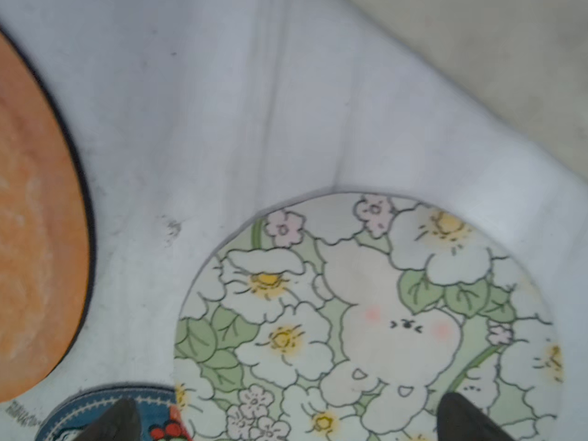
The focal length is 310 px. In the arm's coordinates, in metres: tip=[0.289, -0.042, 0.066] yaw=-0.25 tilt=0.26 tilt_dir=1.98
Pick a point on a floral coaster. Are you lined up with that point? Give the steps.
Floral coaster: at (361, 307)
Going straight down, the gripper lands at: (307, 317)
Error right in the picture ≈ 0.025 m
Error up in the picture ≈ 0.006 m
Picture right, in the arm's axes = (cos(yaw), sin(yaw)) = (cos(-0.25), sin(-0.25)) = (0.969, -0.247)
Picture up, in the arm's axes = (-sin(yaw), cos(yaw)) = (0.247, 0.969)
Move = error right × picture right + error up × picture up = 0.025 × (0.969, -0.247) + 0.006 × (0.247, 0.969) = (0.026, 0.000) m
Target = tip + move = (0.289, -0.042) + (0.026, 0.000) = (0.315, -0.042) m
Distance to move = √(0.026² + 0.000²) = 0.026 m
Lined up (within 0.02 m)? 0.026 ≥ 0.02, so no
